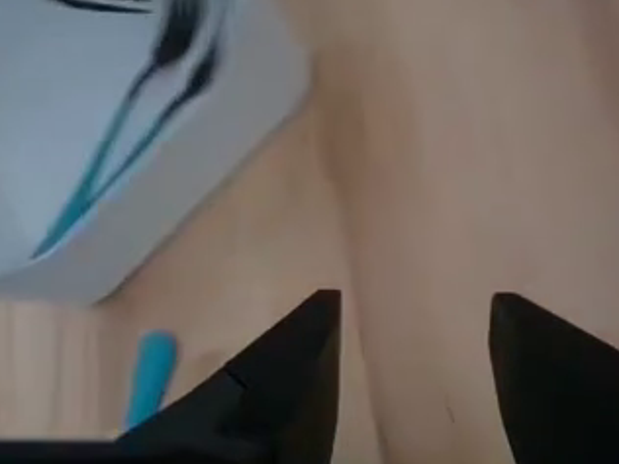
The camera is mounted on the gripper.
Looking through the camera, pixel 175,61 is about 353 millimeters away.
Looking through the camera, pixel 12,357 is about 349 millimeters away.
Looking through the camera, pixel 453,24 is about 293 millimeters away.
Looking through the camera, pixel 443,36 is about 294 millimeters away.
Looking through the camera, pixel 476,159 is about 270 millimeters away.
Looking through the camera, pixel 288,114 is about 317 millimeters away.
